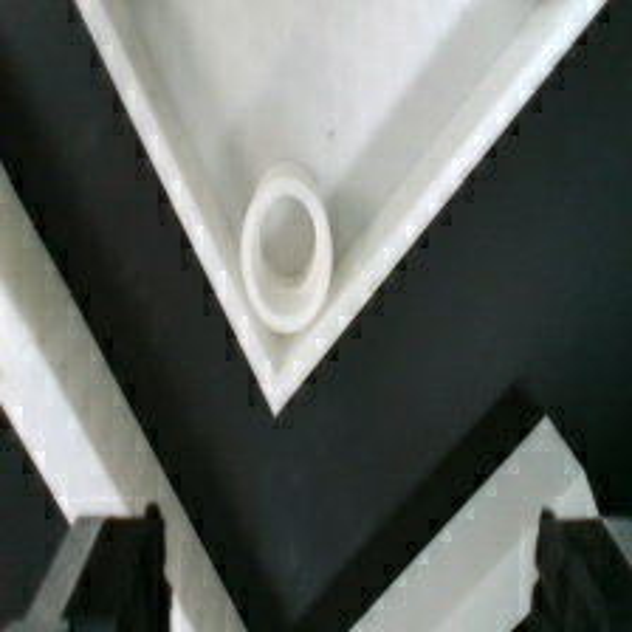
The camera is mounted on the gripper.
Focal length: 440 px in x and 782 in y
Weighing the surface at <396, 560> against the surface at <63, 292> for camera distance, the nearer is the surface at <63, 292>.
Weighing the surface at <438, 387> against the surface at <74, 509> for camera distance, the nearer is the surface at <74, 509>.
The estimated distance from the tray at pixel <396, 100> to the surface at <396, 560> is twelve centimetres.
